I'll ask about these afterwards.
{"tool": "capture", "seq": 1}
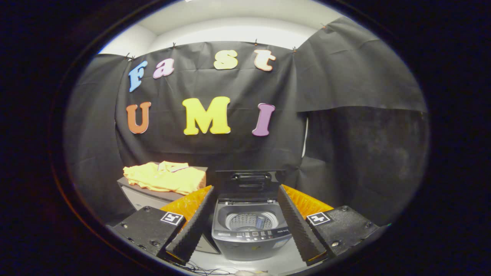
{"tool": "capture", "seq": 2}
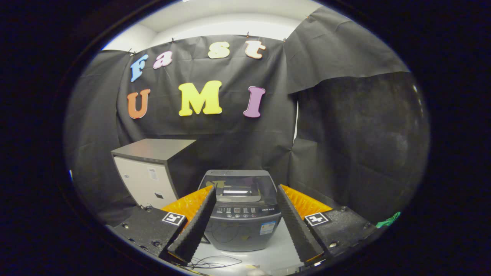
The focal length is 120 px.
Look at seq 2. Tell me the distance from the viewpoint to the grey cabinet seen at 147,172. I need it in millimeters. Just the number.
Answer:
315
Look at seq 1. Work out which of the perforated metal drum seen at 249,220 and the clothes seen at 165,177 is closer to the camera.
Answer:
clothes
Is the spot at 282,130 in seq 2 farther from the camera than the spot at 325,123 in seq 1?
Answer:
Yes
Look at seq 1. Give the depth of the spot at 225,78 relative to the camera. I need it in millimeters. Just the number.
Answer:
797
